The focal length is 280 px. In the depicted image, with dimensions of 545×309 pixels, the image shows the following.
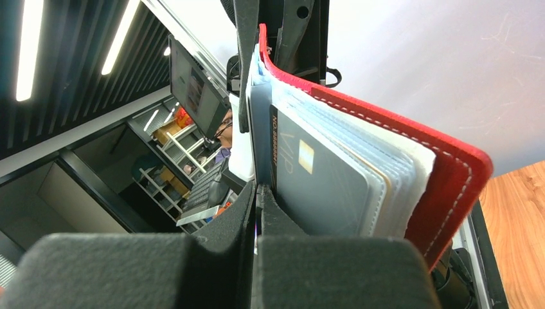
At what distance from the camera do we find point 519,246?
1.400ft

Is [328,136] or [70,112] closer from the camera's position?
[328,136]

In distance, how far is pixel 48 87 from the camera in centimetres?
286.6

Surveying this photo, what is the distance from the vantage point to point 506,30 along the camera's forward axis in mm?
479

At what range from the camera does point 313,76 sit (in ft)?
0.698

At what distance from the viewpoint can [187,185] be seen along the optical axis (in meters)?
4.629

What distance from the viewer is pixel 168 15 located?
2.345ft

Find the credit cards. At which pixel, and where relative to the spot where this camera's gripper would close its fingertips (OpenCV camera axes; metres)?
[335,187], offset (0.028, -0.008, -0.056)

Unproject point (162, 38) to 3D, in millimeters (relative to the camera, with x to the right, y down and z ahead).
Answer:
(-1499, -1592, 3824)

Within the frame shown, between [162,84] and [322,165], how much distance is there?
204.56 inches

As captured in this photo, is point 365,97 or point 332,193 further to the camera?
point 365,97

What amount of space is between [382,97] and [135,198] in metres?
4.440

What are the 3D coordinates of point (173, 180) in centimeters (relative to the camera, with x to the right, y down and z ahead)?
(-161.9, 46.5, 465.0)

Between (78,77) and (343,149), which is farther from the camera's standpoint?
(78,77)

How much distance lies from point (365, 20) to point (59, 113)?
3946mm

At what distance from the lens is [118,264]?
3.2 cm

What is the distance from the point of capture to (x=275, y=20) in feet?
0.670

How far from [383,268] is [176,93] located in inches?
34.56
